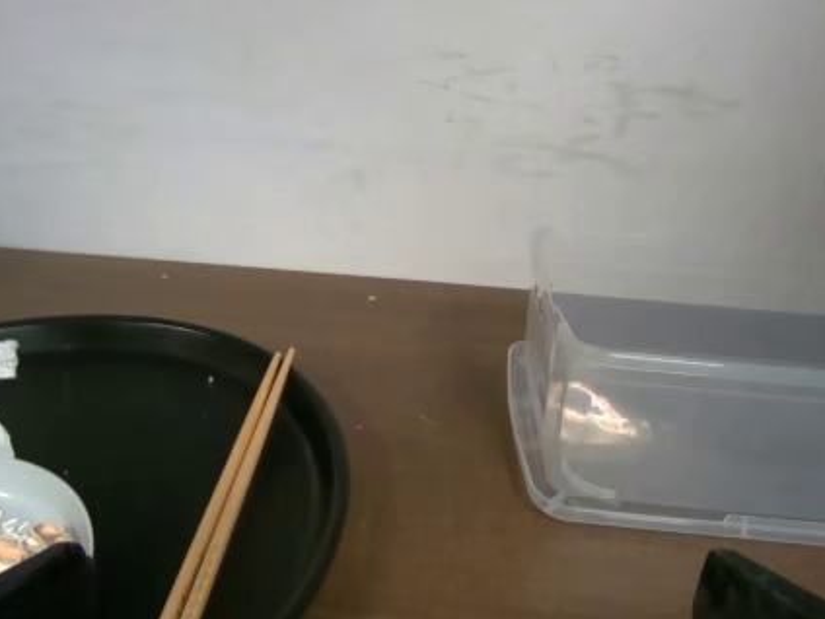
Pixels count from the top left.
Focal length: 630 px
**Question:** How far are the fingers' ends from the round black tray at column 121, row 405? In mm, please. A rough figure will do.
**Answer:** 367mm

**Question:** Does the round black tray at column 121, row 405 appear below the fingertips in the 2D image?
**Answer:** nope

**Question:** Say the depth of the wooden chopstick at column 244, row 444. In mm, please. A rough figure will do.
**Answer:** 359mm

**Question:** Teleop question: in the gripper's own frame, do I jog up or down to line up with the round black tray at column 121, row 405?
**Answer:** down

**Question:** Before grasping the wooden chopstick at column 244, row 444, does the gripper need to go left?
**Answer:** yep

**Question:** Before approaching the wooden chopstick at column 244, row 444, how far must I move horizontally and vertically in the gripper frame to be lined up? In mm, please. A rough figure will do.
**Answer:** left 85mm, then down 129mm

